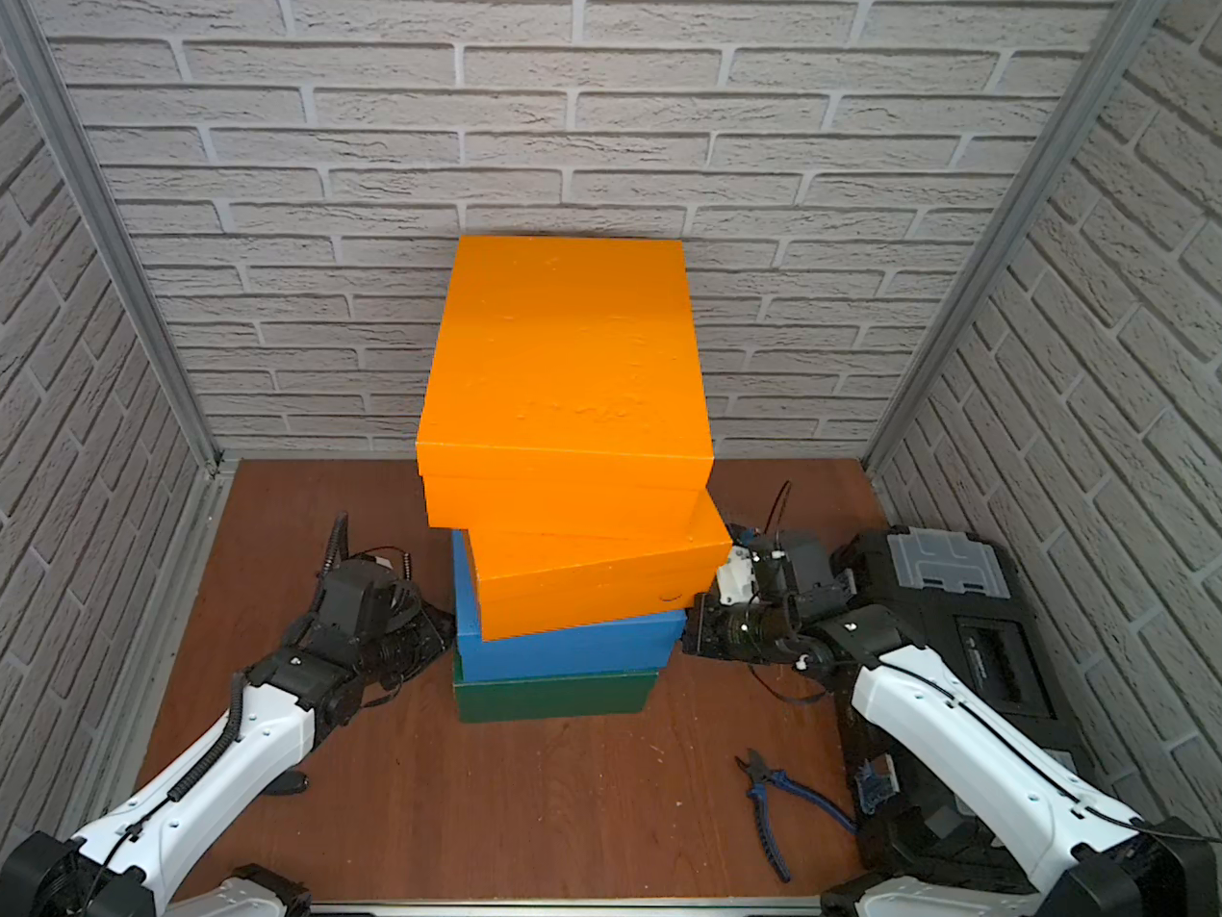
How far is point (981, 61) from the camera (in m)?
0.793
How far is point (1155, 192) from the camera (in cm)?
72.6
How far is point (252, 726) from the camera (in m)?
0.536
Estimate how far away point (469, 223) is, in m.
0.949
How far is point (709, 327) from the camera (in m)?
1.081
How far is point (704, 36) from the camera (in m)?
0.773
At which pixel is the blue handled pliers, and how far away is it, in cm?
(761, 776), 87.2 cm
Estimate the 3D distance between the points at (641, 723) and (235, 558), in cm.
66.7
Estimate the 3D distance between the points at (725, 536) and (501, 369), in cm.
26.9
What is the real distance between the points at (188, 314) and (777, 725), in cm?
103.2
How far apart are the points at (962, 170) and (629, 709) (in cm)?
81.6
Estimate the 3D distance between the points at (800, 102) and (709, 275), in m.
0.235
